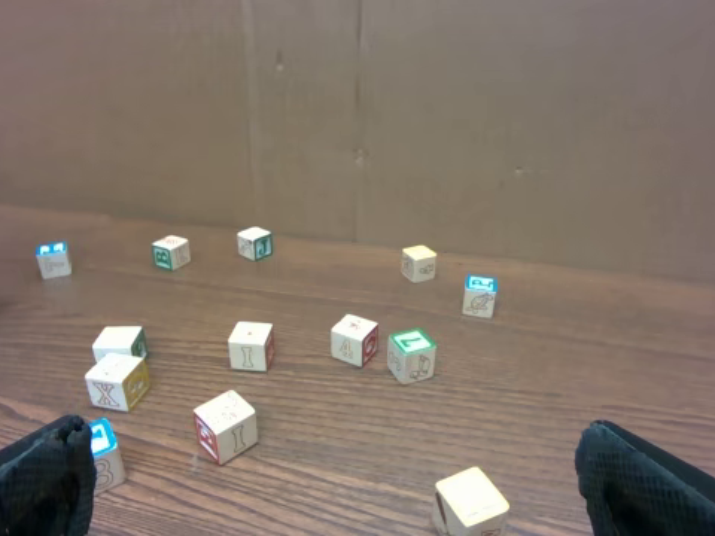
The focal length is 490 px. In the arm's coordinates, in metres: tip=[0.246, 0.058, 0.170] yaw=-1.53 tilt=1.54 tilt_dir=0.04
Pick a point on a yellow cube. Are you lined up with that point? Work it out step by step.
Yellow cube: pixel (472, 501)
Spot straight below the gripper: below the image
Gap right in the image: about 0.069 m
Gap up in the image: about 0.106 m
Image right, in the arm's axes = (cos(yaw), sin(yaw)) = (cos(-1.53), sin(-1.53)) = (0.041, -0.999)
Image up, in the arm's axes = (-sin(yaw), cos(yaw)) = (0.999, 0.041)
Move = gap right * image right + gap up * image up = 0.069 * (0.041, -0.999) + 0.106 * (0.999, 0.041) = (0.109, -0.065) m
Goal = tip + move = (0.246, 0.058) + (0.109, -0.065) = (0.355, -0.007) m
Distance to move = sqrt(0.109^2 + (-0.065)^2) = 0.127 m
Lined up (within 0.02 m)? 0.127 >= 0.02, so no
